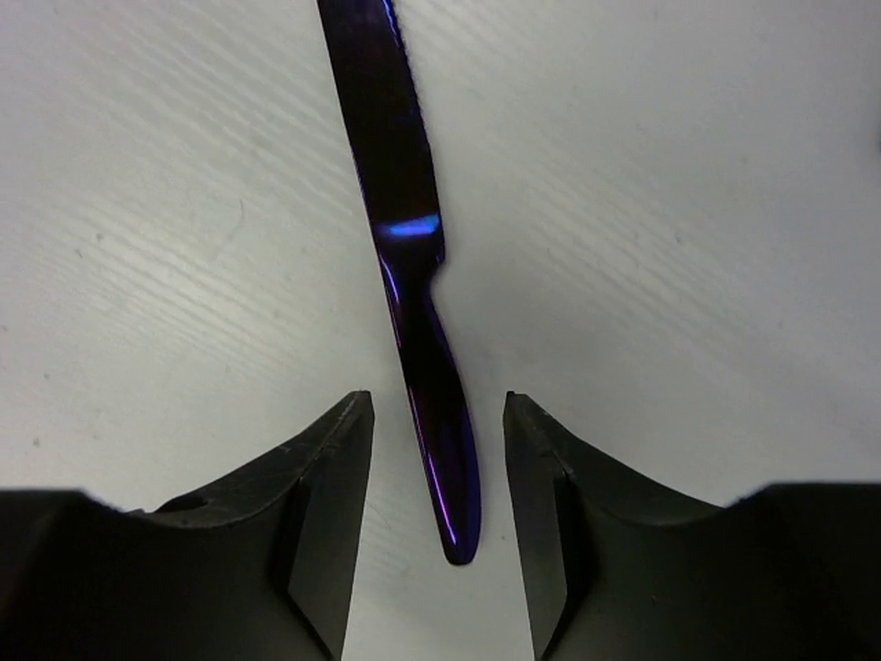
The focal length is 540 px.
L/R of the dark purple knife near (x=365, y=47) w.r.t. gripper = left
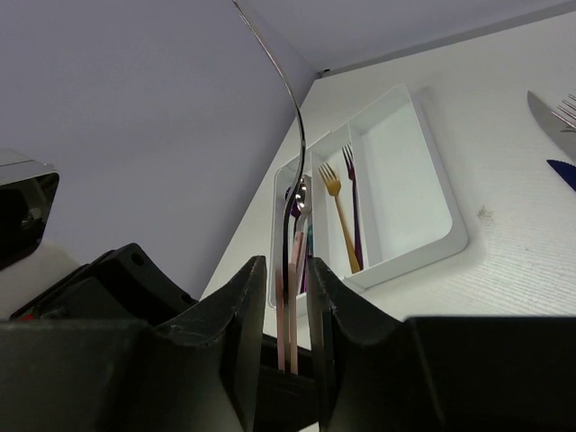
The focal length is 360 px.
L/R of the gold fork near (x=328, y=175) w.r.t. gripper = right
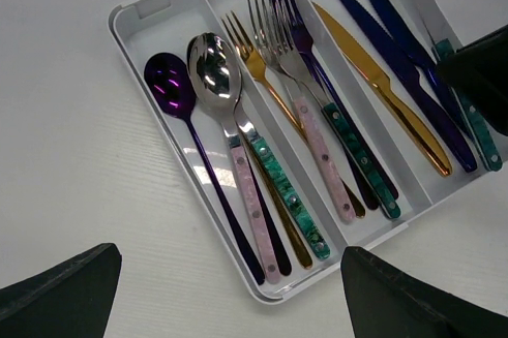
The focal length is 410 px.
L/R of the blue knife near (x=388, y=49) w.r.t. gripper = right
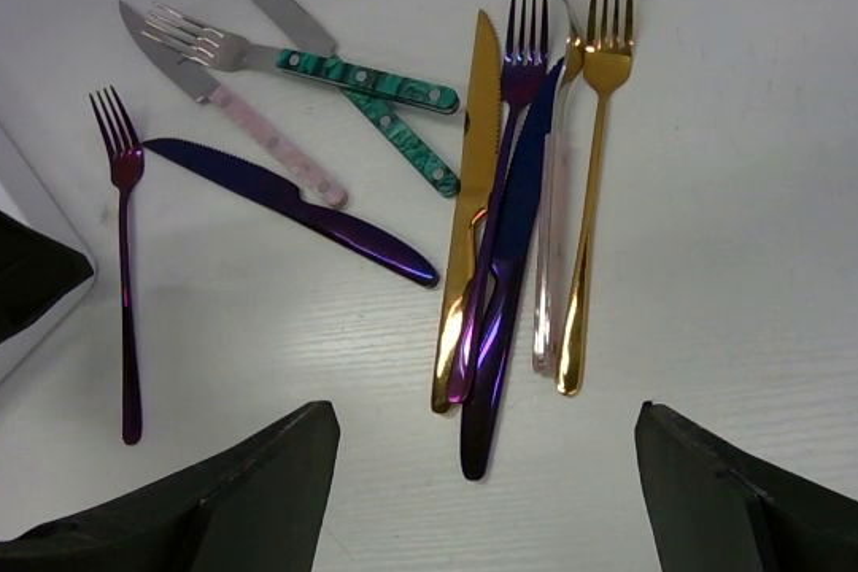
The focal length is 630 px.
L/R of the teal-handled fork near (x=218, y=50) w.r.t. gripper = left
